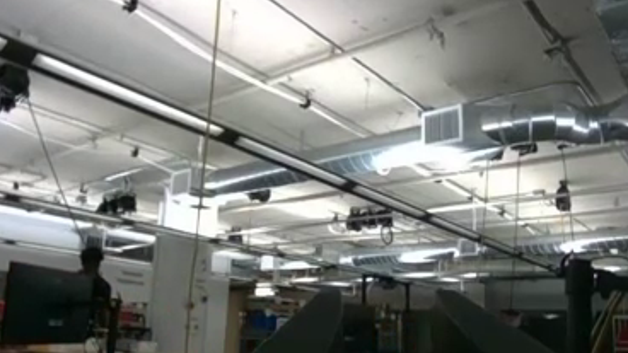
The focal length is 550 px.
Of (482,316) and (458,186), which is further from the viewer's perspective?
(458,186)

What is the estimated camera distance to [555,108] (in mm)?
3618

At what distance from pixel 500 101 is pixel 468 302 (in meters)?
3.922

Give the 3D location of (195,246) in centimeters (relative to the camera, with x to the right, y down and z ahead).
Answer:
(-114.2, 68.6, 538.5)

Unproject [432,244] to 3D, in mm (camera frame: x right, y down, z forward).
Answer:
(1274, 735, 5838)

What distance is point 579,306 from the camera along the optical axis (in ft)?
3.604

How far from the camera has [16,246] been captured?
548.7 centimetres

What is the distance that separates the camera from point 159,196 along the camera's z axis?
596.2cm

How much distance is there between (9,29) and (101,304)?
1.734 metres

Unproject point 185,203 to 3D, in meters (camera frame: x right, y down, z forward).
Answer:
(-1.293, 0.285, 5.646)

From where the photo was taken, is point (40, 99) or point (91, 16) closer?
point (91, 16)

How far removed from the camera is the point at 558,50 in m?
3.411

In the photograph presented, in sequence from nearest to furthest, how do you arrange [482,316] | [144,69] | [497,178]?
[482,316], [144,69], [497,178]

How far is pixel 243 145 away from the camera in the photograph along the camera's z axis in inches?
144.97

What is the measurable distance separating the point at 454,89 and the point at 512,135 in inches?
21.03

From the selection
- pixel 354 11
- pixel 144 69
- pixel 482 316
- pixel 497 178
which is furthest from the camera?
pixel 497 178

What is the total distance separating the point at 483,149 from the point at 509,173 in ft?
4.834

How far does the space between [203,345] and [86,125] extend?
2.522 m

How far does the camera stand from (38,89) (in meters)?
4.235

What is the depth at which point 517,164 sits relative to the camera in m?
4.945

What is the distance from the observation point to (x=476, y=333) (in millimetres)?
81

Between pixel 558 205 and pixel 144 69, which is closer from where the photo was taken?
pixel 144 69

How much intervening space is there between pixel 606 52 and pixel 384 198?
218.0cm
